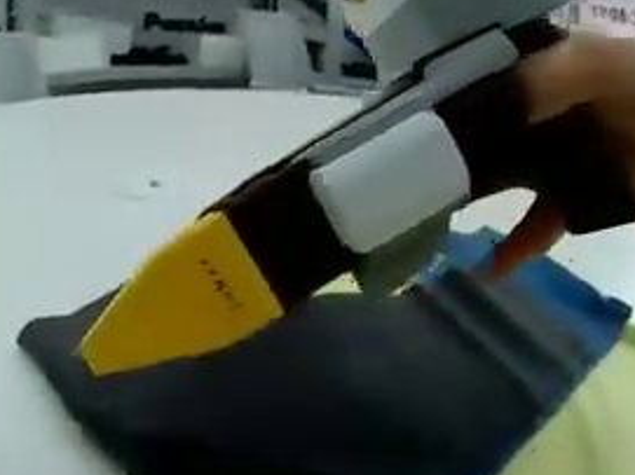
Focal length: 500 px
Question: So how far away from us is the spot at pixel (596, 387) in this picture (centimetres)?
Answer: ~24 cm.

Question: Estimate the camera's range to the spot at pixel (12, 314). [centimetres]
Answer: ~20 cm.

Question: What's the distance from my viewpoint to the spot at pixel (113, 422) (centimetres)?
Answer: ~14 cm.

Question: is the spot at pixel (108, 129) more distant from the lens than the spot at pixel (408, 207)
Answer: Yes.

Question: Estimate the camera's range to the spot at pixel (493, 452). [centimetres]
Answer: ~17 cm.

